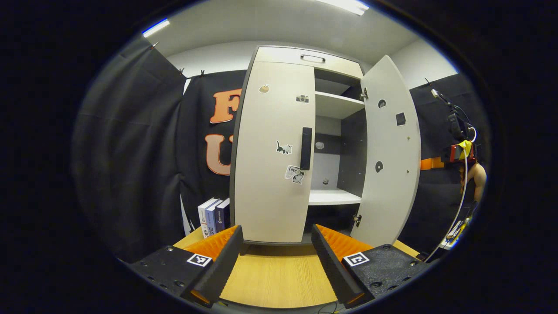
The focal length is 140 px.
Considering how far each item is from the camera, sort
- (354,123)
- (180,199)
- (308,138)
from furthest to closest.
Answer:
(180,199)
(354,123)
(308,138)

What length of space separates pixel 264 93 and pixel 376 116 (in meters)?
0.443

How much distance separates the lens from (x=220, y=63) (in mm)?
958

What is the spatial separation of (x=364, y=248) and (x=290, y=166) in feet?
1.270

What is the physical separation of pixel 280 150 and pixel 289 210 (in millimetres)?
239

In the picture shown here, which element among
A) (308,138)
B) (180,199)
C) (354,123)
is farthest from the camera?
(180,199)

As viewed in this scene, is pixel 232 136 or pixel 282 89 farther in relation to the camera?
pixel 232 136

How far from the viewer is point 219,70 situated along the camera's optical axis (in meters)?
0.960

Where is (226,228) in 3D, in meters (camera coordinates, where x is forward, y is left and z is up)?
(0.505, 0.223, -0.341)

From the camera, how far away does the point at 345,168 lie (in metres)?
0.680

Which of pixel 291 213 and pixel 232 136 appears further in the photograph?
pixel 232 136

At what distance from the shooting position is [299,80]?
1.540 ft

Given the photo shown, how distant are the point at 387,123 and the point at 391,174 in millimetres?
200

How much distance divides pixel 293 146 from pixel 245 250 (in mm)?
572

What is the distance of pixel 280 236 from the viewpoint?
453 mm

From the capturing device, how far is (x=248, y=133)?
0.452 metres

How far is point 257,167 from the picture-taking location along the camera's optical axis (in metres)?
0.452

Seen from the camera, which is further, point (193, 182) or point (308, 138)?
point (193, 182)

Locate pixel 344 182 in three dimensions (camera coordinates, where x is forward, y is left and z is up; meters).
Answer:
(0.677, -0.357, -0.147)

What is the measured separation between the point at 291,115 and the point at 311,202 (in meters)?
0.355

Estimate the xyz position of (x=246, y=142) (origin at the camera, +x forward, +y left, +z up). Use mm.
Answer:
(452, 104, 60)

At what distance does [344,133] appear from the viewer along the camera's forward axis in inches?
28.50

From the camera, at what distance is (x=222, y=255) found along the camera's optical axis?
7.8cm
